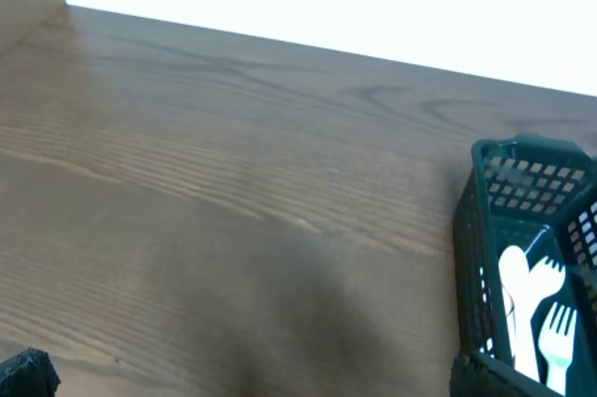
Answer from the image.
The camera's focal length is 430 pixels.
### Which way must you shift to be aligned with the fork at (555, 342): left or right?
Right.

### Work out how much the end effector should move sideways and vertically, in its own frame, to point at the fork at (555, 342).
Right by 25cm / down by 17cm.

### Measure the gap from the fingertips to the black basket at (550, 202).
Roughly 44cm.

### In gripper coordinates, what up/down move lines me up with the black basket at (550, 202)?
Down by 9cm.

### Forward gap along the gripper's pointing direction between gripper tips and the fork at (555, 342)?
Roughly 20cm.

